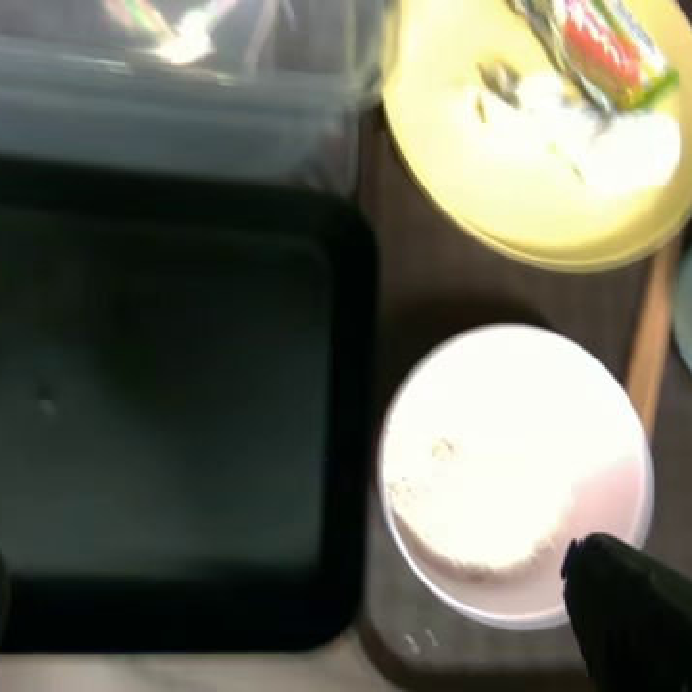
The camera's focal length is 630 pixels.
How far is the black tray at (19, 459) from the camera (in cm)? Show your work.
Actual span ≈ 19.1 cm
Endpoints: (19, 162), (19, 648)
Span in the image = 648 - 162 = 486 px
Distance from the camera = focal length * actual span / span in the image = 630 * 19.1 / 486 = 24.8 cm
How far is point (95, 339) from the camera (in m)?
0.275
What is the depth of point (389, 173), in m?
0.310
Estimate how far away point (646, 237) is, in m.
0.313
